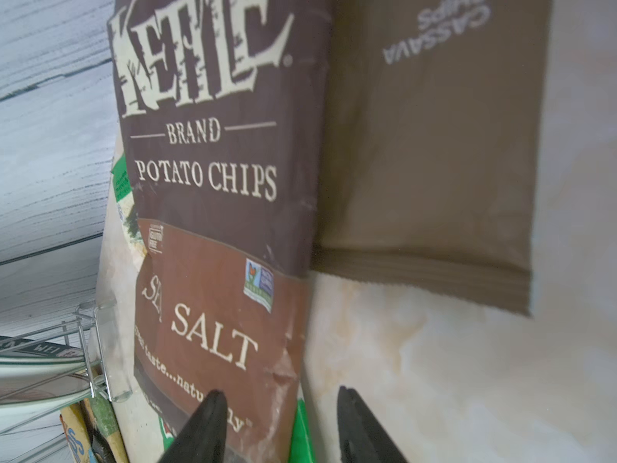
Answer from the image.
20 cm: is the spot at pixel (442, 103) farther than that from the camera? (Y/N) N
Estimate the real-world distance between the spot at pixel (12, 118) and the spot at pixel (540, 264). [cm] 36.6 cm
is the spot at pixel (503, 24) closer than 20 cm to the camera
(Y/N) Y
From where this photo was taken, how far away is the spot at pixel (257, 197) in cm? 11.2 cm
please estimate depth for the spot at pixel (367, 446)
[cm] 6.4 cm
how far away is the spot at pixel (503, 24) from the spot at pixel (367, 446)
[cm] 11.2 cm
